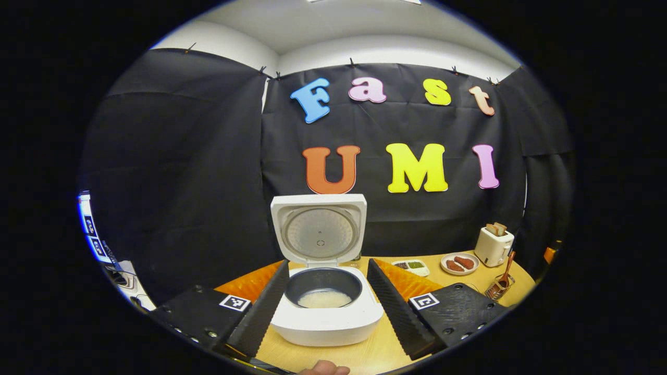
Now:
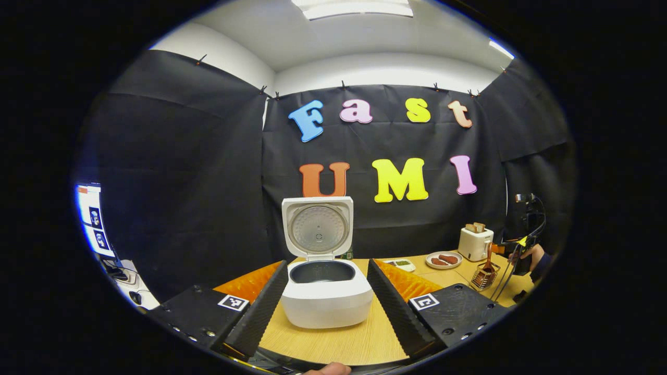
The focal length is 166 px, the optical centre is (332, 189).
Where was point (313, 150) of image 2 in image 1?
[318, 132]
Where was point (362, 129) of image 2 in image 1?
[375, 109]
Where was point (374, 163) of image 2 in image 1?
[388, 148]
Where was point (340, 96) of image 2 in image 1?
[348, 73]
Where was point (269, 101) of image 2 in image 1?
[269, 81]
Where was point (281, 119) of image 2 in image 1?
[282, 99]
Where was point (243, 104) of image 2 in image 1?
[239, 86]
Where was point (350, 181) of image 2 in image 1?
[360, 167]
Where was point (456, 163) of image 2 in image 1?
[479, 152]
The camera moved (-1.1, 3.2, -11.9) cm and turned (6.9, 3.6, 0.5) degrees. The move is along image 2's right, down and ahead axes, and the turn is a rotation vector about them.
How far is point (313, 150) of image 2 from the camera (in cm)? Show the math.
Same point in image 1: (318, 132)
Lens distortion: too large to triangulate
Depth ≈ 100.6 cm
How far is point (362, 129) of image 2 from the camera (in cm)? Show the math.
Same point in image 1: (375, 109)
Lens distortion: too large to triangulate
Depth ≈ 96.9 cm
